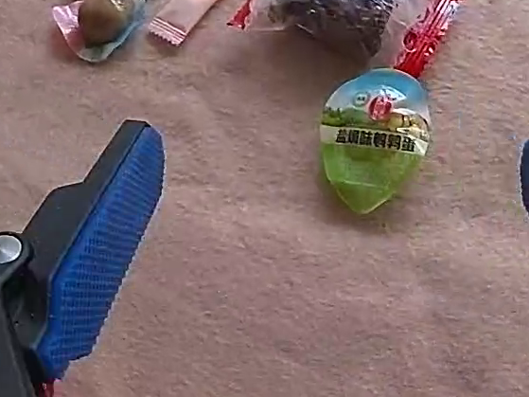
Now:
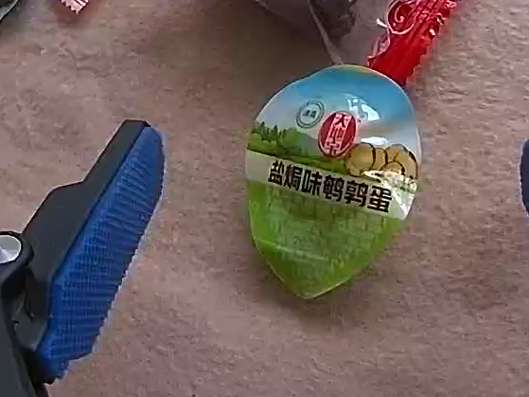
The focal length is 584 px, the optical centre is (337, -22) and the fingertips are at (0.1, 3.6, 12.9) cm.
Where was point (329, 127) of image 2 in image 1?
[374, 105]
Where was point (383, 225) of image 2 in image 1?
[411, 160]
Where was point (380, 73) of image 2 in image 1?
[403, 72]
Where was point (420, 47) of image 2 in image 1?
[424, 60]
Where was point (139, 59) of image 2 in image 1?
[229, 76]
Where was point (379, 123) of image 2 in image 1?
[404, 101]
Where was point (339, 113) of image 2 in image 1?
[379, 96]
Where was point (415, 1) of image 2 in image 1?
[419, 31]
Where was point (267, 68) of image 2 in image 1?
[326, 77]
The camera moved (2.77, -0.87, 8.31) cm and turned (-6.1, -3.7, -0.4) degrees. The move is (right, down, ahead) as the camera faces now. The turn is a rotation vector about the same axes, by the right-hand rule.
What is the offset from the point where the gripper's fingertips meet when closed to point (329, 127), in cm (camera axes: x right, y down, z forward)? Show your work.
In image 1: (374, 105)
Lens distortion: small
Corrected for the turn = (374, 105) rotated by (6.1, 3.7, 0.4) degrees = (410, 42)
Parallax in y = 42 - 127 = -85 px
Pixels from centre = 42 - (-22) = 64 px
Depth = (focal length * move down - pixels from centre * move ahead) / parallax = (584 * (-0.87) - 64 * 8.31) / (-85) = (-508.08 - 531.84) / (-85) = -1039.92 / (-85) = 12.2 cm
Right of the camera = (x - centre x) * depth / focal length = (329 - 337) * 12.2 / 584 = -0.2 cm
Down from the camera = (y - centre y) * depth / focal length = (127 - (-22)) * 12.2 / 584 = 3.1 cm
Offset = (right, down, depth) - fingertips = (-0.2, 3.1, 12.2) - (0.1, 3.6, 12.9) = (-0.3, -0.5, -0.7) cm
Is that point where the fingertips would close? yes
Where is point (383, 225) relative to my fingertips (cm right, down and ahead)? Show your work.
In image 1: (411, 160)
Lens distortion: noticeable, but triangulation still works here
Corrected for the turn = (411, 160) rotated by (6.1, 3.7, 0.4) degrees = (446, 96)
Parallax in y = 96 - 225 = -129 px
Pixels from centre = 96 - (-22) = 118 px
Depth = (focal length * move down - pixels from centre * move ahead) / parallax = (584 * (-0.87) - 118 * 8.31) / (-129) = (-508.08 - 980.58) / (-129) = -1488.66 / (-129) = 11.5 cm
Right of the camera: about 1.0 cm
Down from the camera: about 5.2 cm
Offset = (right, down, depth) - fingertips = (1.0, 5.2, 11.5) - (0.1, 3.6, 12.9) = (0.9, 1.6, -1.4) cm
Is that point where the fingertips would close? maybe
